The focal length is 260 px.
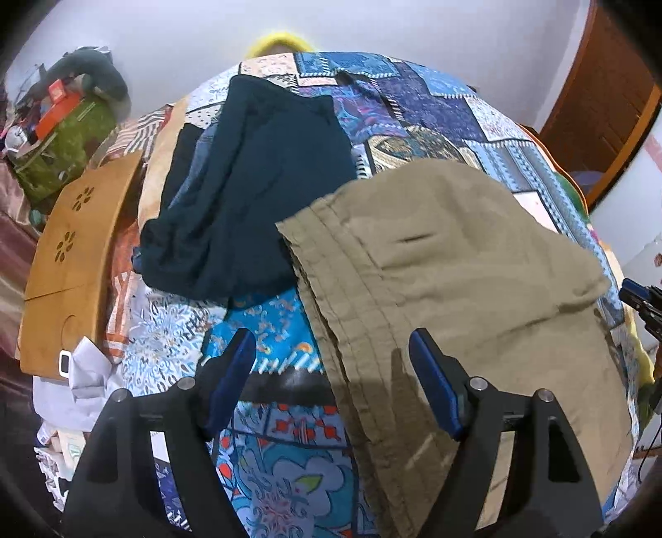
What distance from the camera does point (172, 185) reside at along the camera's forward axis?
0.287 meters

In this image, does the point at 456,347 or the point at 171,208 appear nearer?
the point at 456,347

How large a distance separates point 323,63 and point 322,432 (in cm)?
65.9

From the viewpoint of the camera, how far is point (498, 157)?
0.377 m

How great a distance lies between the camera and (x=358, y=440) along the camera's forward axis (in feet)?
0.405

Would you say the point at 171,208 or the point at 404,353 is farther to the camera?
the point at 171,208

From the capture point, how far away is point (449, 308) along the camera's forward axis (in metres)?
0.163

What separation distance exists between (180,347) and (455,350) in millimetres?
257

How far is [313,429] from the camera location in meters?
0.138

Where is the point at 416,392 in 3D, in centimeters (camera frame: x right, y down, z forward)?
(4.7, 7.0, 12.4)

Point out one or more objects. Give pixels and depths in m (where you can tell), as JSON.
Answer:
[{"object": "cluttered green bag", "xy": [62, 145]}, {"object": "patchwork bed cover", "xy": [414, 104], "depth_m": 0.446}, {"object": "dark teal garment", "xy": [257, 186], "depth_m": 0.280}, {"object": "door", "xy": [600, 104]}, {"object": "wooden board", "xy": [70, 265]}]

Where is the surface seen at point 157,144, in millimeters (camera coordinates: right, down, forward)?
(-374, -262, 402)

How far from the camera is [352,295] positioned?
0.555 feet

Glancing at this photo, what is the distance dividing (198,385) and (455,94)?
0.657 metres

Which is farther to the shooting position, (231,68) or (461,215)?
(231,68)

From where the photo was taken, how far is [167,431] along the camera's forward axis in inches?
1.80

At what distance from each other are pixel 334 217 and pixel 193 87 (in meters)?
1.354

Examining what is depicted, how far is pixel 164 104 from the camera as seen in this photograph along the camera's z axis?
94.8 centimetres
